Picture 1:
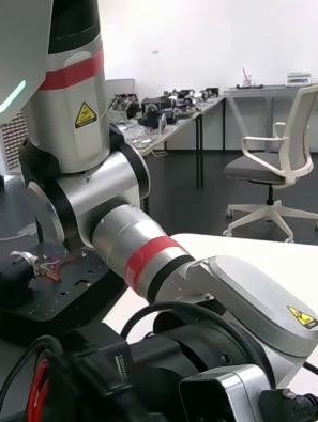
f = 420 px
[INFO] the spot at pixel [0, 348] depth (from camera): 1.8 meters
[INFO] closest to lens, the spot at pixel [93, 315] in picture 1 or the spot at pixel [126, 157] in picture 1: the spot at pixel [126, 157] in picture 1
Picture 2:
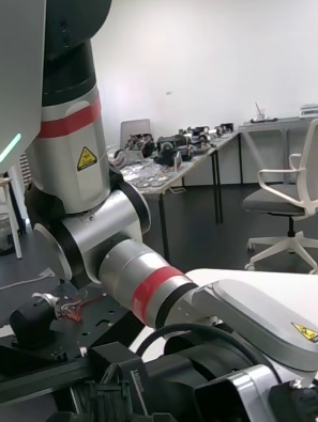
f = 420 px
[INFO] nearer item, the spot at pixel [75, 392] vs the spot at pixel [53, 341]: the spot at pixel [75, 392]
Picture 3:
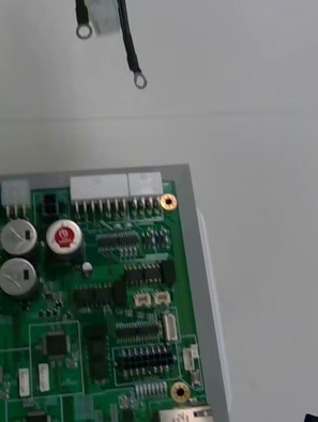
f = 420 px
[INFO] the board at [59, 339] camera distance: 0.2 meters
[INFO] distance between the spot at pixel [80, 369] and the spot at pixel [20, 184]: 0.1 meters
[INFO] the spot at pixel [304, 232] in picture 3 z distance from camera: 0.4 meters
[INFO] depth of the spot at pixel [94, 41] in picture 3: 0.5 meters
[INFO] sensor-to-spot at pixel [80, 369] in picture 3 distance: 0.2 meters
